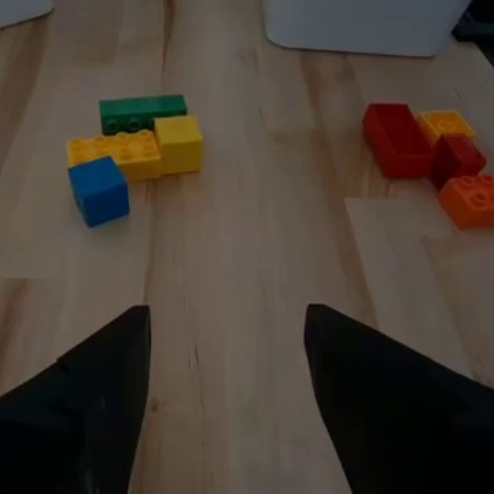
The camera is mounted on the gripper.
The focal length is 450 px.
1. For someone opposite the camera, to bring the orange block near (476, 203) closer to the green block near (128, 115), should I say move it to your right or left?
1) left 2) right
2
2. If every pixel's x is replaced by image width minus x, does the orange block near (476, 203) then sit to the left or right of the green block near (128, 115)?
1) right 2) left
2
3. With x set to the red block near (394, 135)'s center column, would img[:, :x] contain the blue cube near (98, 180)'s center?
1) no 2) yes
2
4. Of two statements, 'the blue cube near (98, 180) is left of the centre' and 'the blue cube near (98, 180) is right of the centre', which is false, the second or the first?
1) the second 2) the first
1
